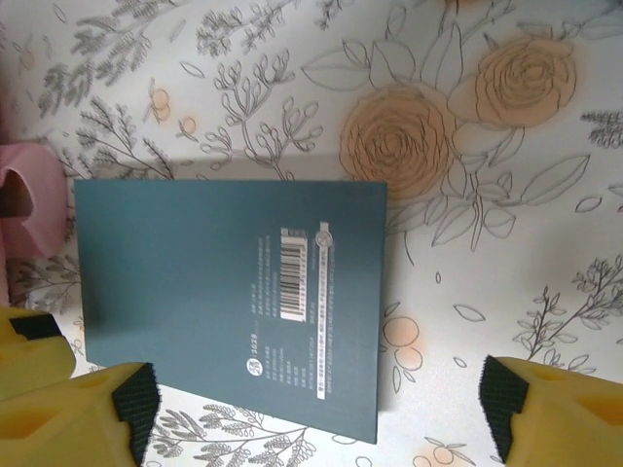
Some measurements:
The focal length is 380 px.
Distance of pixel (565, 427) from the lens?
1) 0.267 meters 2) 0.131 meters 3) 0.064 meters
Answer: 3
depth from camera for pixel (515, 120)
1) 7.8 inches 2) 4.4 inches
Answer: 2
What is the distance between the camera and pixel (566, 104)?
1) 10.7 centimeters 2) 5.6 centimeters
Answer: 1
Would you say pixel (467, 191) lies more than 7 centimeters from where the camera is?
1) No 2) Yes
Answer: 2
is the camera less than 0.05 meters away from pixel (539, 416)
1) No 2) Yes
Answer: 1
